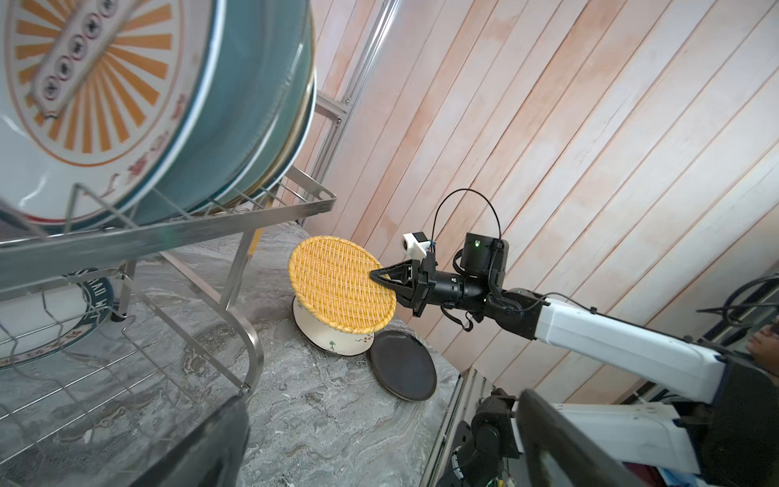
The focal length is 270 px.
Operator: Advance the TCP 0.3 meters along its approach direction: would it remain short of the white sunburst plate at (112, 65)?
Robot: no
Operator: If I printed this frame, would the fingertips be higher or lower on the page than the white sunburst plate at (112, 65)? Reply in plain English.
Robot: The fingertips are lower in the frame.
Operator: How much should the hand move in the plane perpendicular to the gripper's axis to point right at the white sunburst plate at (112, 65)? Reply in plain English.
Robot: Move the gripper 0.140 meters to the left and 0.106 meters up.
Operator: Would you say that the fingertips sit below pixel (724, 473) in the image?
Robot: No.
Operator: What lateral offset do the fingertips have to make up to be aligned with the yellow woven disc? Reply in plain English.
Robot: Looks like 0.075 meters to the left.
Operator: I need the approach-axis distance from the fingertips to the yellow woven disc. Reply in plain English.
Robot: Approximately 0.320 meters.
